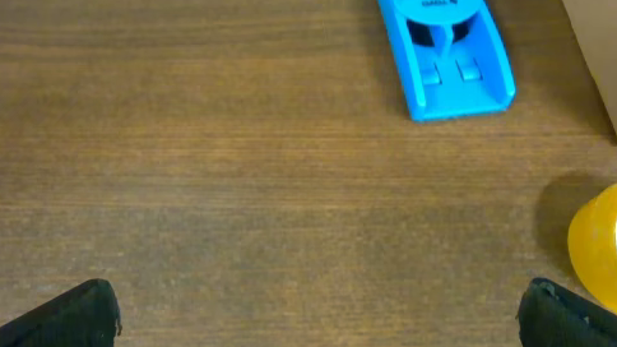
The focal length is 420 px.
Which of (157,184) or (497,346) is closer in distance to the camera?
(497,346)

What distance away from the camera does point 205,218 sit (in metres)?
0.204

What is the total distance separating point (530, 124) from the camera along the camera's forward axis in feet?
0.704

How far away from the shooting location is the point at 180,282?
19.2 cm

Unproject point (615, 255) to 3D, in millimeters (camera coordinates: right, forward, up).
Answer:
(124, 164, -33)

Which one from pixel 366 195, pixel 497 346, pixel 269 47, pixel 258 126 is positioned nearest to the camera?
pixel 497 346

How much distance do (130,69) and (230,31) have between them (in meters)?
0.064

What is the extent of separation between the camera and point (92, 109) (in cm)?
23.8

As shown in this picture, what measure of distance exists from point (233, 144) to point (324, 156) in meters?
0.049

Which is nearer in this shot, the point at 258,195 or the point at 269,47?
the point at 258,195

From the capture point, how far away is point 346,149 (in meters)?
0.216

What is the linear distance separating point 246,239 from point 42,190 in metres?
0.112

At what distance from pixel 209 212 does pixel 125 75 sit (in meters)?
0.107

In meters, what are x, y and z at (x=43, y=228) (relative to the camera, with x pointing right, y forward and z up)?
(-0.130, 0.208, -0.027)

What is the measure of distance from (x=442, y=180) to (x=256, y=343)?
0.376 feet

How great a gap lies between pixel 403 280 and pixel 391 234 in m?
0.021

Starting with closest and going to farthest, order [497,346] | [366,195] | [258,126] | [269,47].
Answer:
1. [497,346]
2. [366,195]
3. [258,126]
4. [269,47]

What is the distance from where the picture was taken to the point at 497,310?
0.579ft

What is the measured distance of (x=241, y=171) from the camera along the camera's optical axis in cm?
21.4

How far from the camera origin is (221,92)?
237 mm

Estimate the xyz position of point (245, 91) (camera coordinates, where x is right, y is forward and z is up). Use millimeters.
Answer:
(-36, 236, 47)

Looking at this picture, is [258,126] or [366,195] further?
[258,126]

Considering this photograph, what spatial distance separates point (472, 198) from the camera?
199 mm
